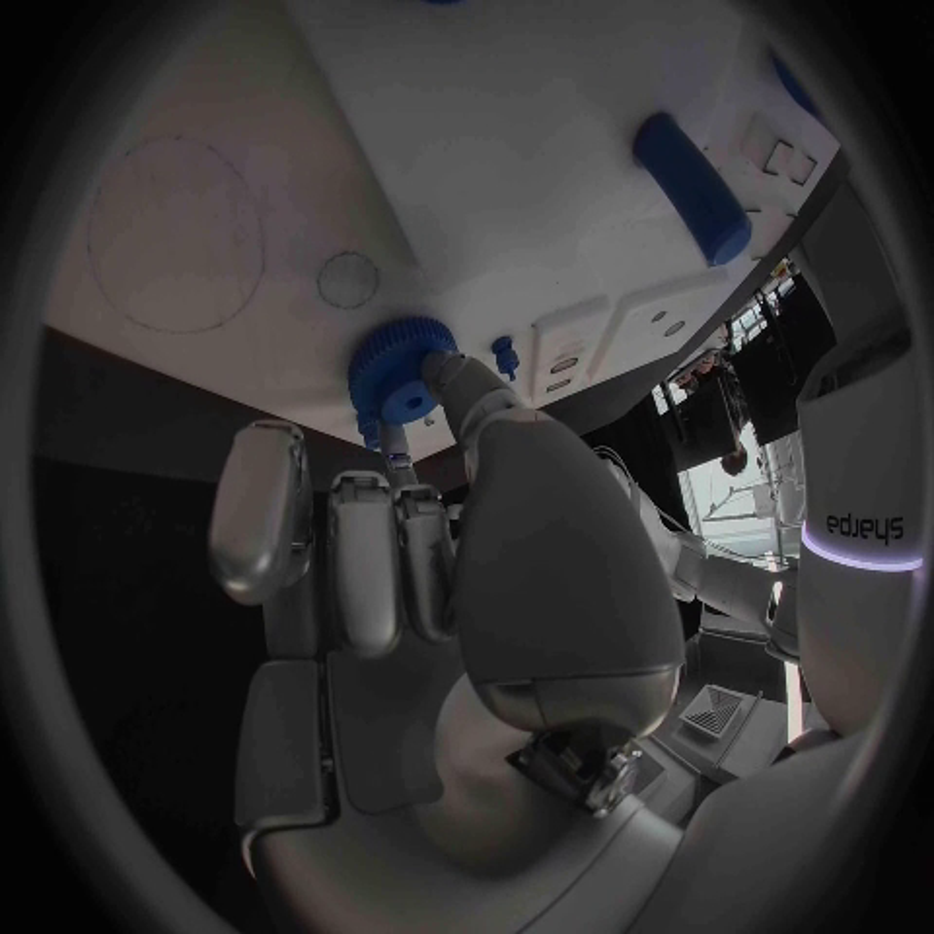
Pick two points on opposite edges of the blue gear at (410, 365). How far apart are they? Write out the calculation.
True size ≈ 6.1 cm
Edges: (355, 403), (452, 336)
Apparent size = sqrt((452 - 355)^2 + (403 - 336)^2) = 118 px
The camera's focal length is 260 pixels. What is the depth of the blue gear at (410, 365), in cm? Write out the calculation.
Distance from the camera = focal length * true size / apparent size = 260 * 6.1 / 118 = 13.4 cm
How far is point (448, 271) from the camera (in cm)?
8.4
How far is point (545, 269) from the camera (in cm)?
10.7
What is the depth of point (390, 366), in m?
0.13
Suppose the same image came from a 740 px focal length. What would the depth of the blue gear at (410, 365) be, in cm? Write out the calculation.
Distance from the camera = focal length * true size / apparent size = 740 * 6.1 / 118 = 38.3 cm
